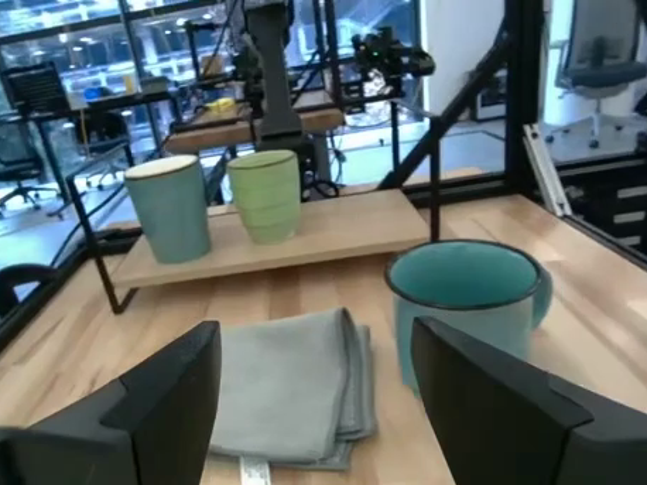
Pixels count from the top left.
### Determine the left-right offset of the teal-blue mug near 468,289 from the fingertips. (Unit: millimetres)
Right by 154mm.

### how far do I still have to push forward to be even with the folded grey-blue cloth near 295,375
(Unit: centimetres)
23.7cm.

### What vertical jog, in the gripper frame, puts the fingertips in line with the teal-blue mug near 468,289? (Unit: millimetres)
Down by 99mm.

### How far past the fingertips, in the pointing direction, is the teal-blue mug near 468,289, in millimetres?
256mm.

